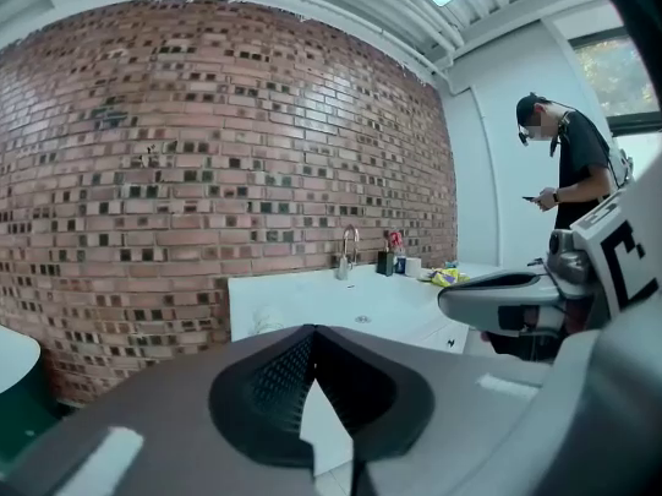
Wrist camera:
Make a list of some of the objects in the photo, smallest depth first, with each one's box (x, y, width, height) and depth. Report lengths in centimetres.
1. yellow cloth: [421, 268, 49, 20], 69.4 cm
2. silver faucet: [337, 224, 23, 56], 84.3 cm
3. white cup: [405, 257, 17, 22], 89.3 cm

